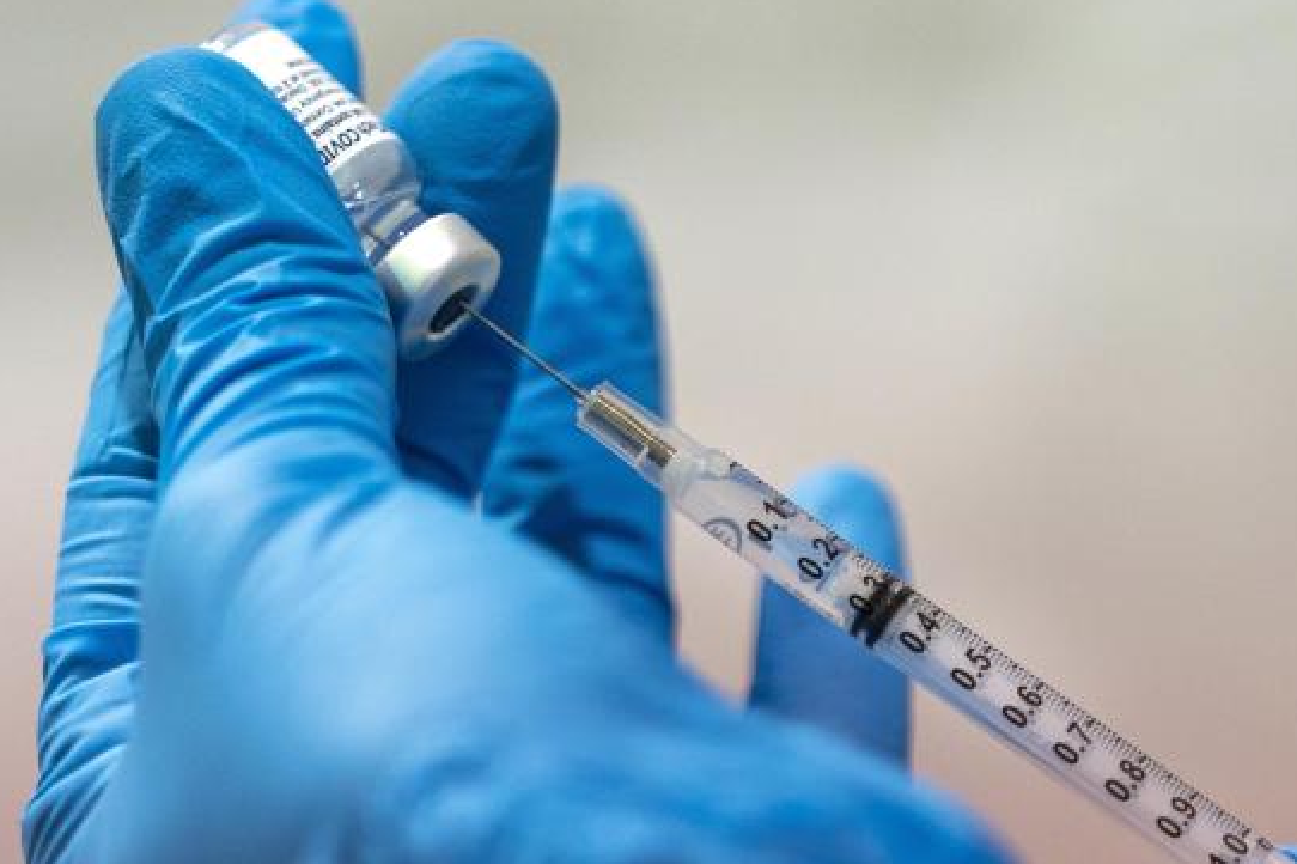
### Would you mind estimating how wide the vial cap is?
0.5 inches

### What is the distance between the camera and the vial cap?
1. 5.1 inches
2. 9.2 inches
2

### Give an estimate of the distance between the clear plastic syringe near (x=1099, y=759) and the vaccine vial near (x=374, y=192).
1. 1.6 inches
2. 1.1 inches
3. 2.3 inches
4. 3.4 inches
4

